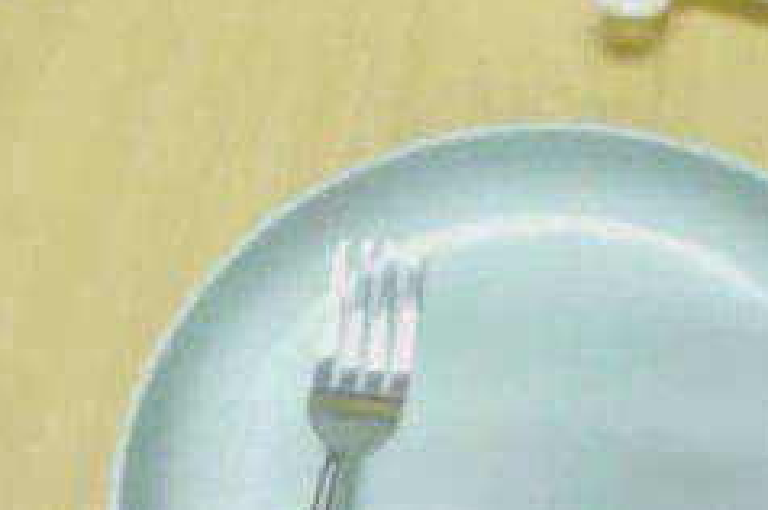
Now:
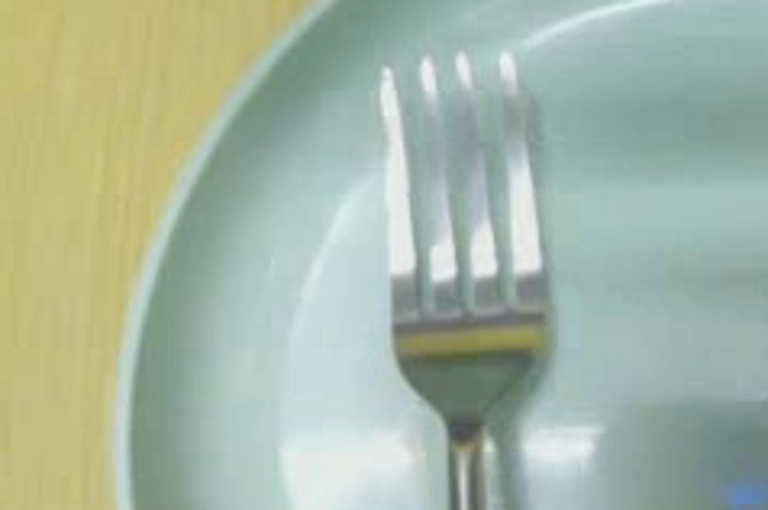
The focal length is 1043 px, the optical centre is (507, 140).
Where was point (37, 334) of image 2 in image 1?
[62, 379]
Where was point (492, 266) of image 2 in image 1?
[378, 364]
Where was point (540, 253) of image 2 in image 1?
[410, 363]
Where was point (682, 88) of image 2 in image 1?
[525, 291]
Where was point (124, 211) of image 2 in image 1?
[142, 309]
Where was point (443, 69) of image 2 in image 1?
[379, 247]
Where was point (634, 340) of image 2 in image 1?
[456, 445]
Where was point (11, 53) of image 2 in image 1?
[81, 185]
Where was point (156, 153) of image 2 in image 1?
[172, 275]
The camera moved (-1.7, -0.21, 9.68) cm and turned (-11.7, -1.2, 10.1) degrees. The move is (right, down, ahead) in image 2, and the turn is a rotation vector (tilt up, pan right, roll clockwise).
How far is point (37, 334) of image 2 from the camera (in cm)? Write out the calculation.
Match in image 1: (62, 379)
Lens distortion: too large to triangulate
Estimated depth ≈ 18.5 cm
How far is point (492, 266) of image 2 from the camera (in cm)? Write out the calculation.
Match in image 1: (378, 364)
Lens distortion: too large to triangulate
Estimated depth ≈ 16.9 cm
